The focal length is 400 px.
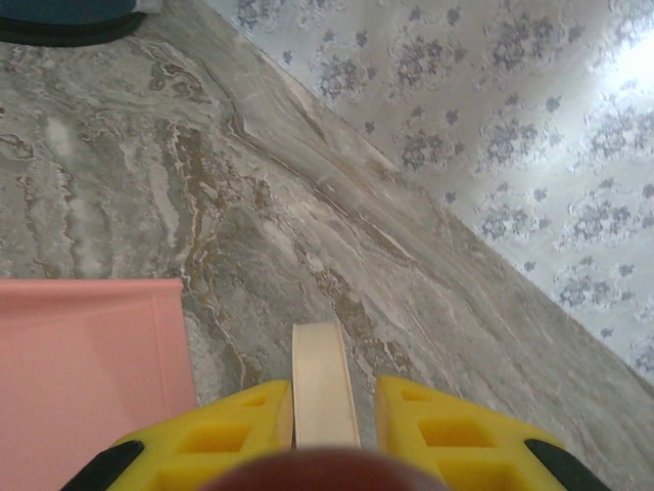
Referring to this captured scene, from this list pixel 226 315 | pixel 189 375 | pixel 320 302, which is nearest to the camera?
pixel 189 375

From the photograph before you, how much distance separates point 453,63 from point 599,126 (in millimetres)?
138

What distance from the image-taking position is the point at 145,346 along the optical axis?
0.681 feet

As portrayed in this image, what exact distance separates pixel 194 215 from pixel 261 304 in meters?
0.076

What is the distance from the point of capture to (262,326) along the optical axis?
25.0cm

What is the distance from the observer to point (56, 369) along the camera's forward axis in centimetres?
18.4

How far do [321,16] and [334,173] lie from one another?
15.8cm

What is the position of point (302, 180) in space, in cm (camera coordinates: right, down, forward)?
(-2.2, -5.7, 34.8)

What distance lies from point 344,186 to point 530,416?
25.1 cm

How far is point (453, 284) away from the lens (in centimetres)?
37.2

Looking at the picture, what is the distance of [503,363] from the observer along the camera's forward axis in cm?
34.5

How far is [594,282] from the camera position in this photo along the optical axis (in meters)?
0.418

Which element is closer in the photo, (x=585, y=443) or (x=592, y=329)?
(x=585, y=443)

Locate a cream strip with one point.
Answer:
(319, 358)

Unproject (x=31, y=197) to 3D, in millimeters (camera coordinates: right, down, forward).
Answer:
(-167, -27, 222)

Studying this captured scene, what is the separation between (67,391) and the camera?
18.1 centimetres

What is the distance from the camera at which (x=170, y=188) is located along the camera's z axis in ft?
0.896

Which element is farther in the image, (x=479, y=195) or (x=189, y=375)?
(x=479, y=195)
